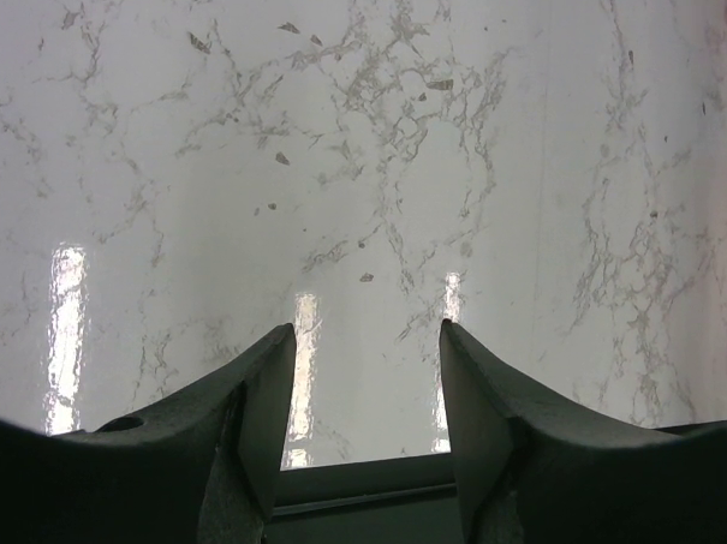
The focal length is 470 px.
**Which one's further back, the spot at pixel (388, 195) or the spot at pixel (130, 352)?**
spot at pixel (388, 195)

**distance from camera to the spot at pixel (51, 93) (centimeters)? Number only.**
27.0

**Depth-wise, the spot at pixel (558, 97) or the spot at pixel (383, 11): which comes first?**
spot at pixel (383, 11)

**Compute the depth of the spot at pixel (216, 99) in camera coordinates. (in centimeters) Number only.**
30.7

